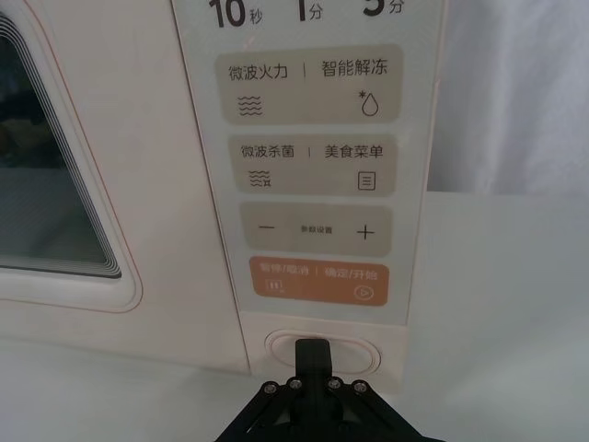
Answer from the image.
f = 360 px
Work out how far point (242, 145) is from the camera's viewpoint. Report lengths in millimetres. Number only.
128
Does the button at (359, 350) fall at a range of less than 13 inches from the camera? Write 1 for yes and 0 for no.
1
